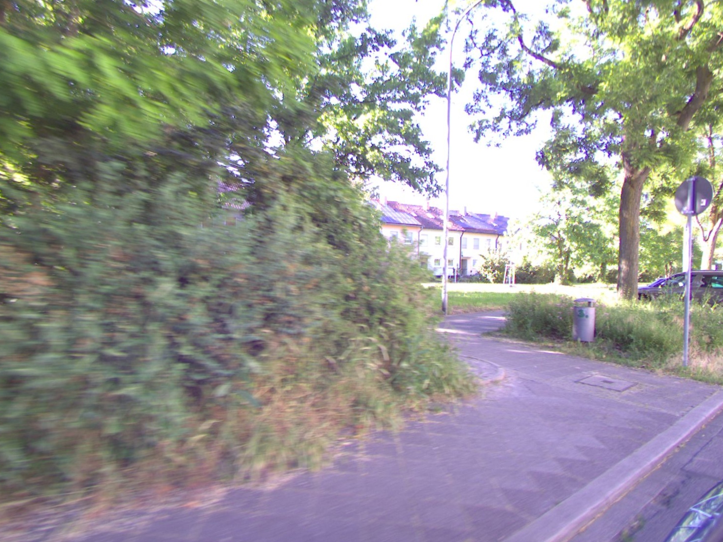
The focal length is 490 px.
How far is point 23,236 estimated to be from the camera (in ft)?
9.79

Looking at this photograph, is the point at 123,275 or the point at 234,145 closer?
the point at 123,275

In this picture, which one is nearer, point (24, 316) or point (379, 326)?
point (24, 316)

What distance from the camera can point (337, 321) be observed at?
4694 millimetres

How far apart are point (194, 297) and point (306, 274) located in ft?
3.12

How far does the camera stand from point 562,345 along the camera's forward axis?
368 inches

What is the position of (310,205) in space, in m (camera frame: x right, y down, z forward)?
(-0.53, -0.65, 5.00)

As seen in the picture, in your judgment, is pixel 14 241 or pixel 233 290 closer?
pixel 14 241

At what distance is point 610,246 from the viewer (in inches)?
1797

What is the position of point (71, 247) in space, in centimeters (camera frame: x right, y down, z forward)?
(-186, -15, 296)

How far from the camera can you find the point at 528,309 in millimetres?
10898

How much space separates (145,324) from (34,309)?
2.33 ft

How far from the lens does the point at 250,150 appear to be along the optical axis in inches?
170

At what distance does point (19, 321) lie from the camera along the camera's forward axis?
2820 millimetres

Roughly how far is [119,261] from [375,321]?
279 cm

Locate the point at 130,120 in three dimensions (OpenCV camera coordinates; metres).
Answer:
(-1.46, -0.91, 2.95)

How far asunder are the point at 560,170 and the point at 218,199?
11.1m

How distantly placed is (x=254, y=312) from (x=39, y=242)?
1770mm

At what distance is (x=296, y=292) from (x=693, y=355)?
7702 mm

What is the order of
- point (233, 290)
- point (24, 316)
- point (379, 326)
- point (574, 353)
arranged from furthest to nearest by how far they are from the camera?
1. point (574, 353)
2. point (379, 326)
3. point (233, 290)
4. point (24, 316)

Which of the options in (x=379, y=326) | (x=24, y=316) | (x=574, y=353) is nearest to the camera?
(x=24, y=316)

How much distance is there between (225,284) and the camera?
11.5ft

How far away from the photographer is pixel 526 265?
5087 cm
